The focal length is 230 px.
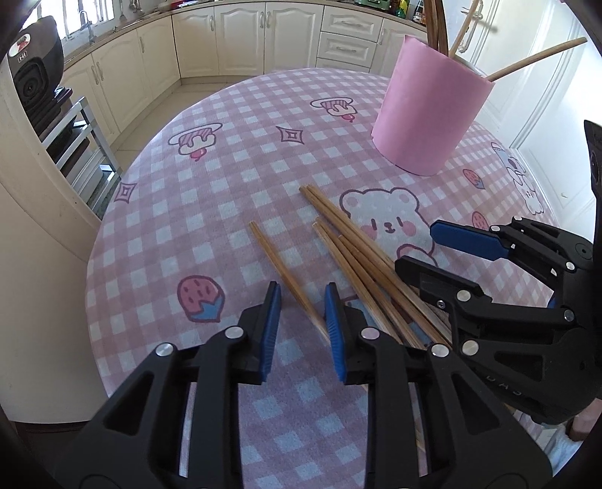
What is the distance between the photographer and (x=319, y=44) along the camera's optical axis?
1.253m

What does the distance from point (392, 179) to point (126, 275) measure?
0.686 feet

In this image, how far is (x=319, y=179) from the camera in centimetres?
16.9

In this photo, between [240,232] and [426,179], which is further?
[426,179]

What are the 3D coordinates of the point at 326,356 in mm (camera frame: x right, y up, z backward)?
(13, -66, -109)

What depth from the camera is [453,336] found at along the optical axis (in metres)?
0.077

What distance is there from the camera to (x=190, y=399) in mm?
88

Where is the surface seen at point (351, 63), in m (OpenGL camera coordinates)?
(0.358, 1.230, -1.343)

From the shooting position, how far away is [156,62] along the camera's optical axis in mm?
1139

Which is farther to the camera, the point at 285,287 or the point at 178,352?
the point at 285,287

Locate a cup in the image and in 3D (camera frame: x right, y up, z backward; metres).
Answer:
(424, 108), at (0.089, 0.089, -0.135)

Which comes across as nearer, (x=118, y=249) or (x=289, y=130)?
(x=118, y=249)

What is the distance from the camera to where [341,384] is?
10.1 centimetres

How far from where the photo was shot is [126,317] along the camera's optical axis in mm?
103

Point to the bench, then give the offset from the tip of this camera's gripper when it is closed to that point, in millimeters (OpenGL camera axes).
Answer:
[158, 233], offset (-96, 33, -3)

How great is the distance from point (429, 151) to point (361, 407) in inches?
7.43

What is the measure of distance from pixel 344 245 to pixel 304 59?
5.865ft

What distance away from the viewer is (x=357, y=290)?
0.414ft

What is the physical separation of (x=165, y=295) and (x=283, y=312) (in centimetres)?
7.0
